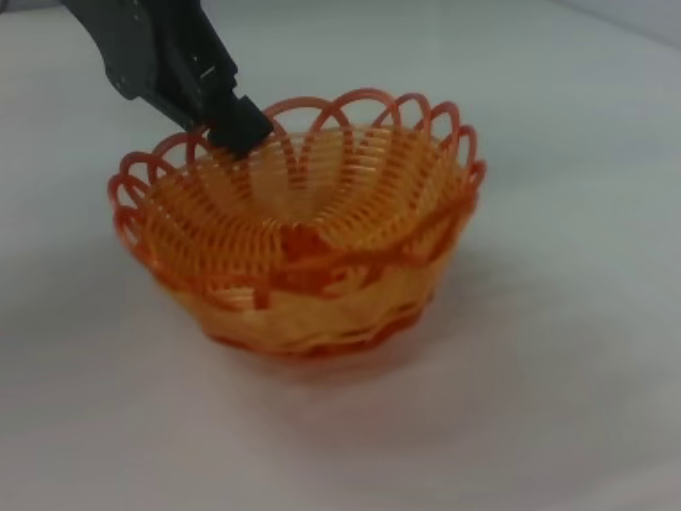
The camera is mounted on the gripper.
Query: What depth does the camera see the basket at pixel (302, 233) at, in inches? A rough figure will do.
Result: 17 inches.
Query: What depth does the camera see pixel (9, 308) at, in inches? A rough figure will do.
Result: 16 inches.
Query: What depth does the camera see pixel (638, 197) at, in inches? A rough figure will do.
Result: 19 inches.
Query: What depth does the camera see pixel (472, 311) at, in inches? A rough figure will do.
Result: 16 inches.
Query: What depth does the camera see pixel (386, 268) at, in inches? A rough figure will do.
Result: 13 inches.
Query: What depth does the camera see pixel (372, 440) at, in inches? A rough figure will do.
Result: 13 inches.
